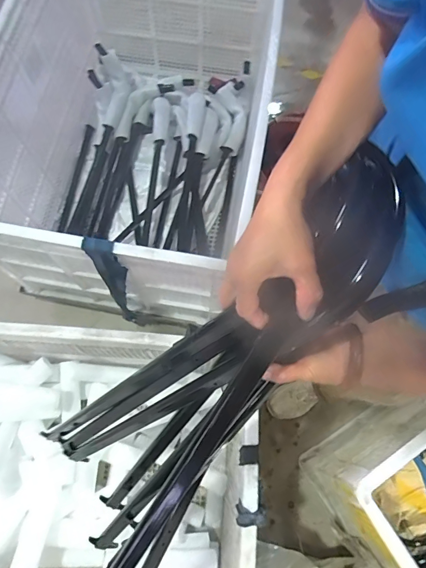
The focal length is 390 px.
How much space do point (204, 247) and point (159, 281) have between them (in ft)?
1.403

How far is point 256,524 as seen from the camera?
71.2cm

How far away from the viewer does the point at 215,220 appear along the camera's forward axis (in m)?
1.400

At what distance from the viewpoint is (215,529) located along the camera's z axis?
3.740 feet

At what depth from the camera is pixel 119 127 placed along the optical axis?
1.434m

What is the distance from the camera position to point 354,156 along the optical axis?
393mm

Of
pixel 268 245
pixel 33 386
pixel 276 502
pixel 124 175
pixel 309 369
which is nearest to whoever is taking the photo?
pixel 268 245

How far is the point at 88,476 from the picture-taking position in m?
1.049

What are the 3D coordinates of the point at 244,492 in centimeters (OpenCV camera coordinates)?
(5.8, 38.7, 74.0)

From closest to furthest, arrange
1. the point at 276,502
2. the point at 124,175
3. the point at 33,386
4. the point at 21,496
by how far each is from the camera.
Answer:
the point at 21,496, the point at 33,386, the point at 276,502, the point at 124,175

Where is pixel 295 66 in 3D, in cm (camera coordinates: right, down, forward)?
(38.4, -102.4, 183.4)

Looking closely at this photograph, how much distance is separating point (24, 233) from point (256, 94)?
44.41 inches

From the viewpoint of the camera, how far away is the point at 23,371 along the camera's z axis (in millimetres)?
1099

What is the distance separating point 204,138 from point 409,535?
137.0cm

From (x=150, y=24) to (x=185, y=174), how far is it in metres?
0.641

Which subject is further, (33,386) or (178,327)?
(178,327)

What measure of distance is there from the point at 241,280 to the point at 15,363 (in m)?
0.991

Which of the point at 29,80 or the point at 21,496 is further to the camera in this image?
the point at 29,80

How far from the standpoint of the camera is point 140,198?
1.428 m

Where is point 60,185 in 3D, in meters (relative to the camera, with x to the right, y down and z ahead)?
(-0.551, -0.356, 1.384)

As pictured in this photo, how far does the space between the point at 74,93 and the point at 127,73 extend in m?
0.290

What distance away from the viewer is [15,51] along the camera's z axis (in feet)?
3.357

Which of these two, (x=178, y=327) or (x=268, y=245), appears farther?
(x=178, y=327)
